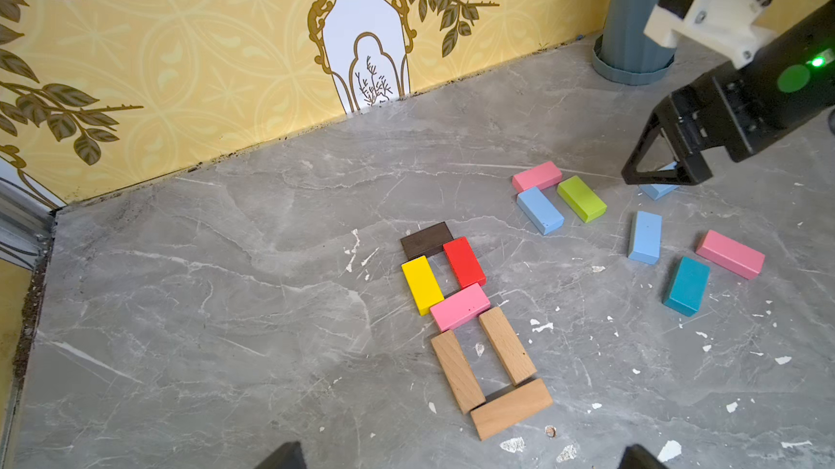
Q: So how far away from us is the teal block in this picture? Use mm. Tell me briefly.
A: The teal block sits about 345 mm away.
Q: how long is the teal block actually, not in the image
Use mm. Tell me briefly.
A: About 61 mm, I think.
